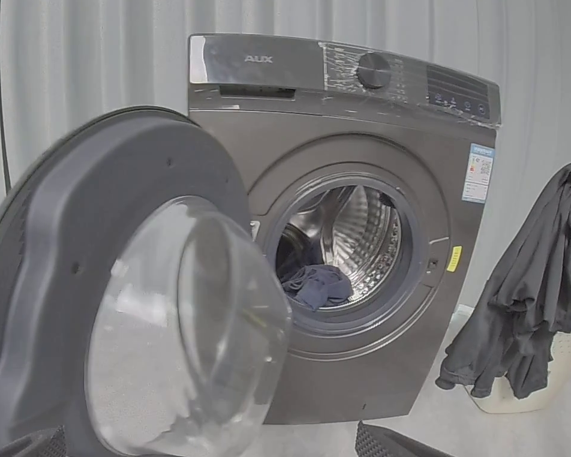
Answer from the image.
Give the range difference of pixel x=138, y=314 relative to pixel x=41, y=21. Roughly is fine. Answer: Roughly -52 centimeters.
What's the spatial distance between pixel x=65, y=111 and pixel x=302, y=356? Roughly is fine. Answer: My estimate is 103 centimeters.
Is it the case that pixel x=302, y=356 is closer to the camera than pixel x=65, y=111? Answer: yes
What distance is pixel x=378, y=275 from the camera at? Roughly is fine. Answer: 74 centimeters, roughly.
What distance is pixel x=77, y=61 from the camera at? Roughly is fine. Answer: Roughly 82 centimeters from the viewpoint.
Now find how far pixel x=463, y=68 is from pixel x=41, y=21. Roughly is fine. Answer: Just about 149 centimeters.
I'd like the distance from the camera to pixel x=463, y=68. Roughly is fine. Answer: 112 centimeters or so.
